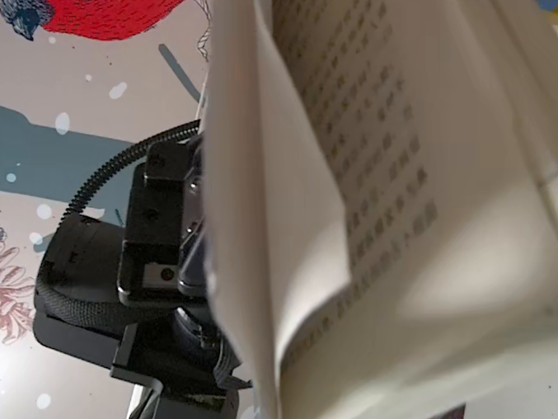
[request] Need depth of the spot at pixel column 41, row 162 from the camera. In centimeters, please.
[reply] 71.9
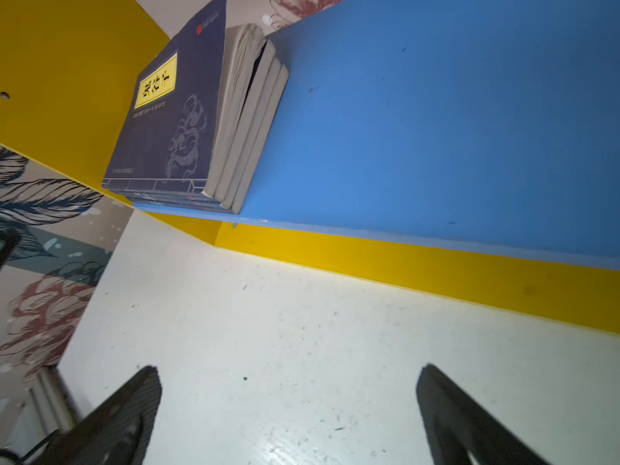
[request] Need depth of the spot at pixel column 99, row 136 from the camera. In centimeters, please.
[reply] 26.0
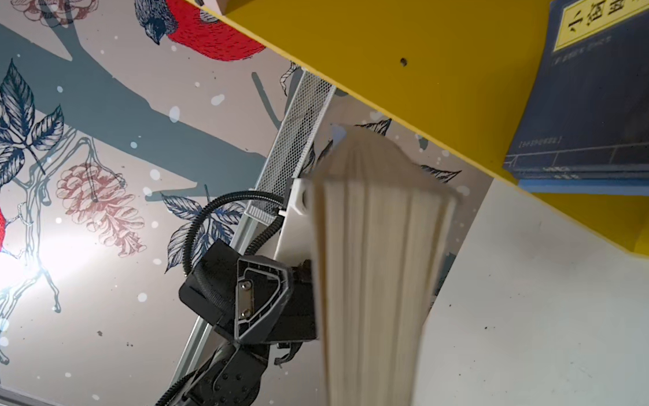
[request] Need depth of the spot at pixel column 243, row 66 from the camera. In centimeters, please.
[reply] 71.8
